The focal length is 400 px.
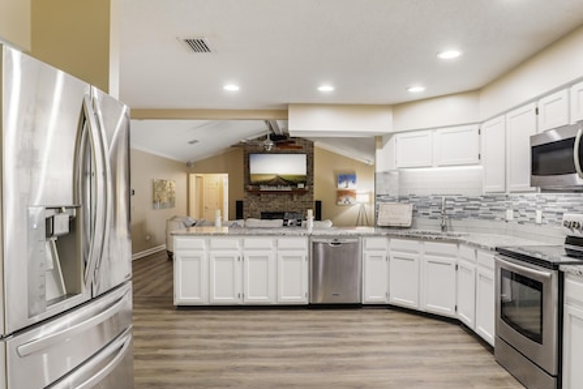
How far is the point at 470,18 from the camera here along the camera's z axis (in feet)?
8.06

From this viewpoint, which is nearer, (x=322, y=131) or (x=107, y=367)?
(x=107, y=367)

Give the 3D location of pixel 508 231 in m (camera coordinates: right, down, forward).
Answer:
(2.18, 0.37, 3.81)

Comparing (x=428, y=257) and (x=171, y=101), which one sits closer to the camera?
(x=428, y=257)

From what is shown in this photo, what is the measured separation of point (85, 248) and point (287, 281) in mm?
3044

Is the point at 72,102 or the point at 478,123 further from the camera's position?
the point at 478,123

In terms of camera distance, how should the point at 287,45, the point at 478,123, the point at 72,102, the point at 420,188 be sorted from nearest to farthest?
1. the point at 72,102
2. the point at 287,45
3. the point at 478,123
4. the point at 420,188

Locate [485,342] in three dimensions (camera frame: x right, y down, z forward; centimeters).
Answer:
(168, 128, 328)

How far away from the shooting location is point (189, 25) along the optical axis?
2701 millimetres

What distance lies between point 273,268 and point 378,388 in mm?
2103

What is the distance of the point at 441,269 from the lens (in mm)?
3892

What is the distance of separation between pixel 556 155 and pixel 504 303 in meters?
1.14

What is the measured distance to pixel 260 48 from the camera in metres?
3.11

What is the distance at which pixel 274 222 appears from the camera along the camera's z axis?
599cm

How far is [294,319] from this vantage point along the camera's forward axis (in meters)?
4.14

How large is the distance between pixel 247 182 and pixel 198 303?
7.21m

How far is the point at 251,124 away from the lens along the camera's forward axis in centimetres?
982

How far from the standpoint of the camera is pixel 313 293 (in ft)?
14.7

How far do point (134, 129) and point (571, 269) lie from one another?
24.1ft

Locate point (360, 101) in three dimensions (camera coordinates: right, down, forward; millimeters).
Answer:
(839, -1115, 4680)

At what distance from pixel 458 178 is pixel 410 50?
76.0 inches

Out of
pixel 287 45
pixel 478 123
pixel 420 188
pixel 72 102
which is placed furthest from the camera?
pixel 420 188

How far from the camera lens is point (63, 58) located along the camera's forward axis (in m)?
2.32
